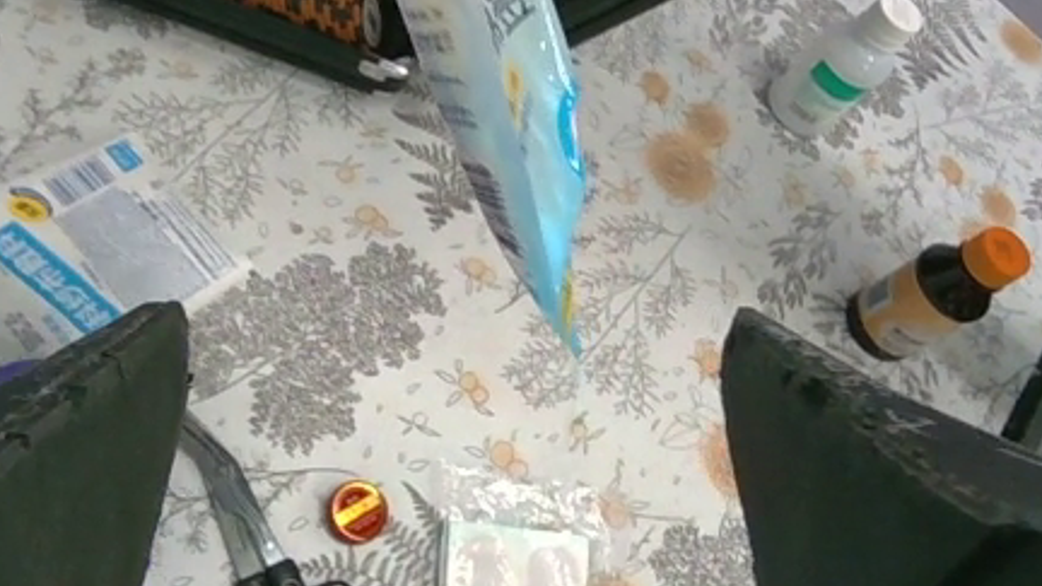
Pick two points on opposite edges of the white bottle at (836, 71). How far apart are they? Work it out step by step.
Real size ≈ 10.4 cm
Edge pixels: (779, 121), (914, 5)
Size in pixels = sqrt((914 - 779)^2 + (121 - 5)^2) = 178 px
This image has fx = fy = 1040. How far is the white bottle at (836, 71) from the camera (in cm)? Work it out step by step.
Depth = focal length * real size / size in pixels = 1040 * 10.4 / 178 = 60.8 cm
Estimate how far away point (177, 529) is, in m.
0.414
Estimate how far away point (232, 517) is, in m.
0.421
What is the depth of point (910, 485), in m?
0.086
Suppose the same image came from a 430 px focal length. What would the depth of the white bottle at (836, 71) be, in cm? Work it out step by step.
Depth = focal length * real size / size in pixels = 430 * 10.4 / 178 = 25.1 cm
